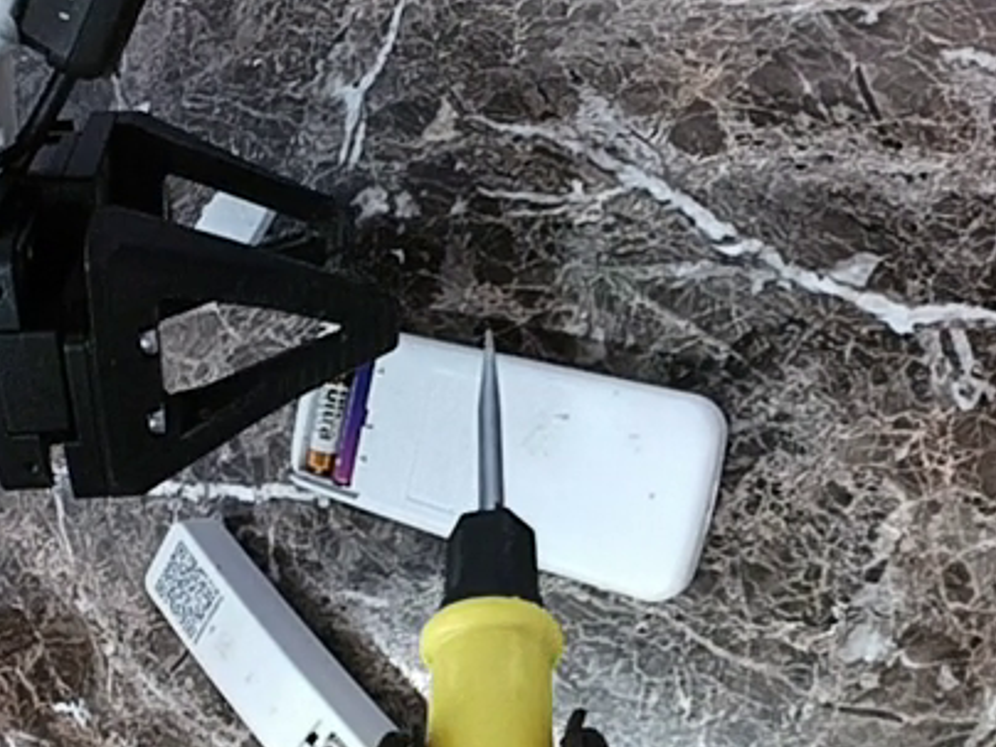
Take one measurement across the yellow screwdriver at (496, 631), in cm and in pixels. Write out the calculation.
Real size ≈ 1.7 cm
Opposite edges: (425, 631), (558, 631)
Size in pixels = 558 - 425 = 133 px
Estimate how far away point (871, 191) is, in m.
0.204
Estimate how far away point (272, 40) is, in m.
0.312
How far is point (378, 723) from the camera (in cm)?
24.3
